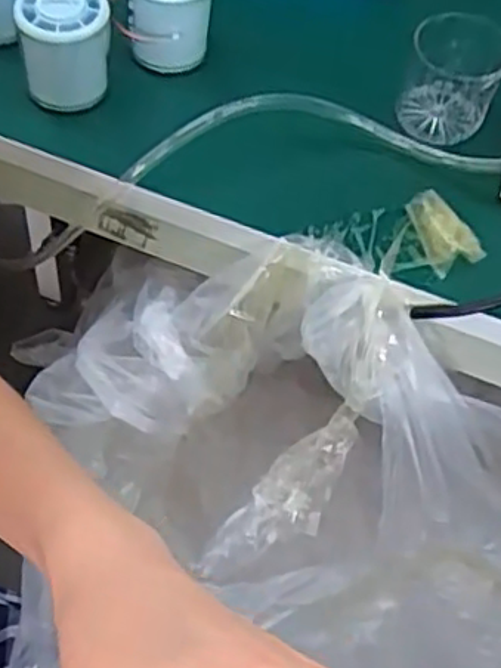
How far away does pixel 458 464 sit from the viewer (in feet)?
1.792

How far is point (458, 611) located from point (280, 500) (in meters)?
0.156

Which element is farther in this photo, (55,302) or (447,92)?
(55,302)

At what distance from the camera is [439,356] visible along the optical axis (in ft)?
1.753

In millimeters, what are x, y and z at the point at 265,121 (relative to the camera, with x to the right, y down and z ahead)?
(8, -131, 542)

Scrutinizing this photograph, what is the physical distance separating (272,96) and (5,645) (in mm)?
393

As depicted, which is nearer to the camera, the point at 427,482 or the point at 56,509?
the point at 56,509

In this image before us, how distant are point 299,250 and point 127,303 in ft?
0.462

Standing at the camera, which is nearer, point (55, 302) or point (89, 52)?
point (89, 52)

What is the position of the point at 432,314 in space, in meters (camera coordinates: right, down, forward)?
(0.106, -0.010, 0.504)

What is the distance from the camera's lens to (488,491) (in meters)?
0.562

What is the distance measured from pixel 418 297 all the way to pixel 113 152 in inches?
8.40

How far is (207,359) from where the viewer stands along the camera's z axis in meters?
0.552

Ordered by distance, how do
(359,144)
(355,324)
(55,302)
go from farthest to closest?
(55,302)
(359,144)
(355,324)

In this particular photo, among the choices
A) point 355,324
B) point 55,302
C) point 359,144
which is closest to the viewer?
point 355,324

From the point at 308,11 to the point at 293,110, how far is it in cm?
16.1

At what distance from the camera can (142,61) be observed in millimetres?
592

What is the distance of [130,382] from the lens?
546 millimetres

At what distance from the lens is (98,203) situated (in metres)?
0.554

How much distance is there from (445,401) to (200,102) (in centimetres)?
25.0

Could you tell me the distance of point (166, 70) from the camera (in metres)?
0.589

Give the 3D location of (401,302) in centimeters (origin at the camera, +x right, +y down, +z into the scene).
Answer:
(8.9, -1.7, 50.8)

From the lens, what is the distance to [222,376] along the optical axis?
1.875 feet
